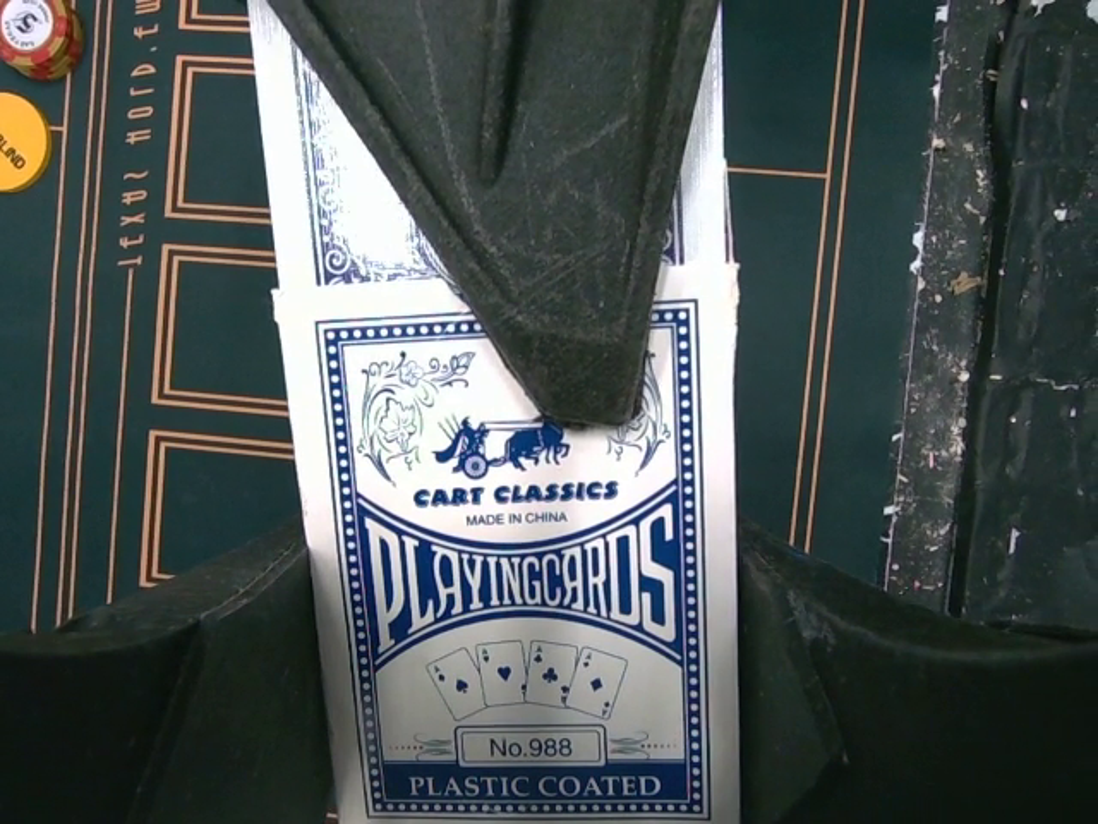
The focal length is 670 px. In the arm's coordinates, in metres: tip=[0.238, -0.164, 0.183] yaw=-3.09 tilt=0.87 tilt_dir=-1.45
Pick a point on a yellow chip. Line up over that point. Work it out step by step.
Yellow chip: at (28, 163)
Where the gripper would land: (528, 499)
Error right in the image ≈ -0.264 m
Error up in the image ≈ 0.140 m
Image right, in the arm's axes = (cos(yaw), sin(yaw)) = (cos(-3.09), sin(-3.09)) = (-0.999, -0.052)
Image up, in the arm's axes = (-sin(yaw), cos(yaw)) = (0.052, -0.999)
Move = error right · image right + error up · image up = -0.264 · (-0.999, -0.052) + 0.140 · (0.052, -0.999) = (0.271, -0.126) m
New position = tip + move = (0.238, -0.164) + (0.271, -0.126) = (0.509, -0.290) m
Length of the move = √(0.271² + (-0.126)²) = 0.299 m
Already lined up (within 0.02 m)? 0.299 ≥ 0.02, so no
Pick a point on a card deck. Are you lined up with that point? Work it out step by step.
Card deck: at (596, 673)
Where the gripper would land: (528, 499)
Error right in the image ≈ 0.013 m
Error up in the image ≈ 0.002 m
Image right, in the arm's axes = (cos(yaw), sin(yaw)) = (cos(-3.09), sin(-3.09)) = (-0.999, -0.052)
Image up, in the arm's axes = (-sin(yaw), cos(yaw)) = (0.052, -0.999)
Move = error right · image right + error up · image up = 0.013 · (-0.999, -0.052) + 0.002 · (0.052, -0.999) = (-0.013, -0.003) m
New position = tip + move = (0.238, -0.164) + (-0.013, -0.003) = (0.225, -0.167) m
Length of the move = √((-0.013)² + (-0.003)²) = 0.013 m
Lined up (within 0.02 m)? 0.013 < 0.02, so yes
